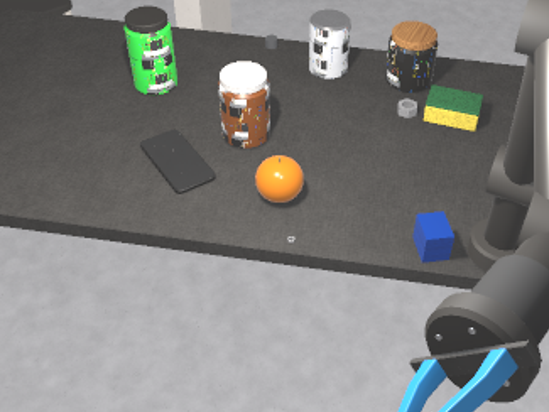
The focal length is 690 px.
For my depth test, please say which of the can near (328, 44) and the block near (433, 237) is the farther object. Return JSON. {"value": "can"}
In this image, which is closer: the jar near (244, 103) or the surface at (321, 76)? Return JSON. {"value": "jar near (244, 103)"}
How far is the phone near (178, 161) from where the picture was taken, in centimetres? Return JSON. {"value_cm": 110}
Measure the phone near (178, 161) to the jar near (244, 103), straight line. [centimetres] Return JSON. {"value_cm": 14}
